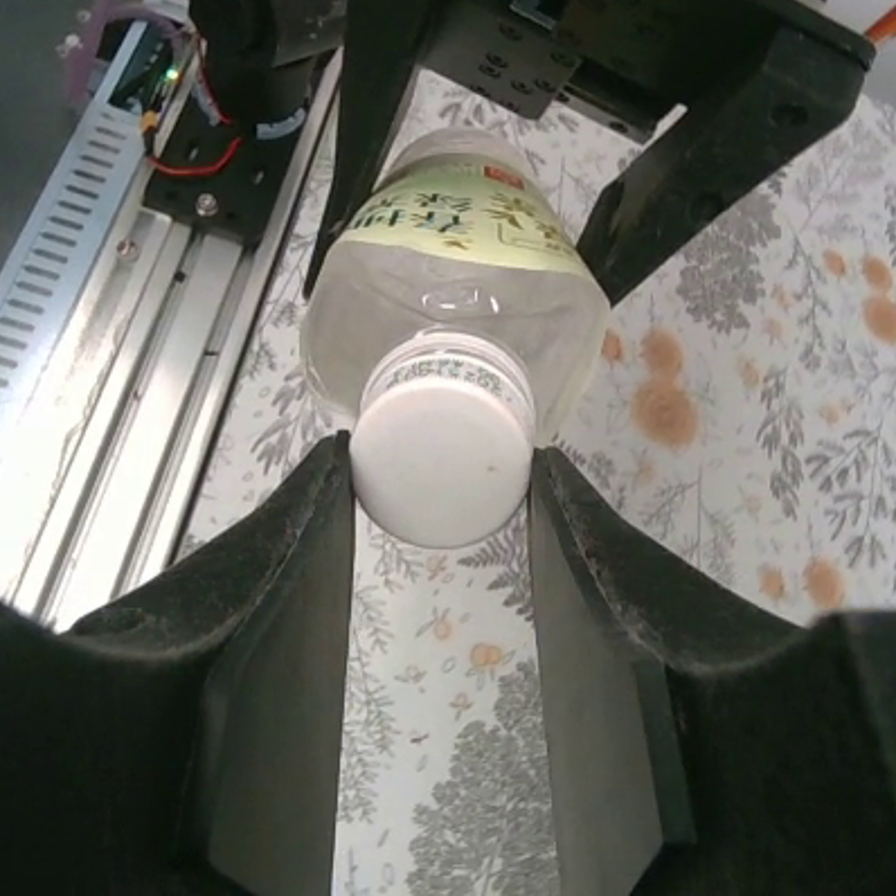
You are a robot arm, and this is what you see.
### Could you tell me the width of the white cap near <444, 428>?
About 1.1 in.

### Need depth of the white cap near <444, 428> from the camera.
About 5.4 in.

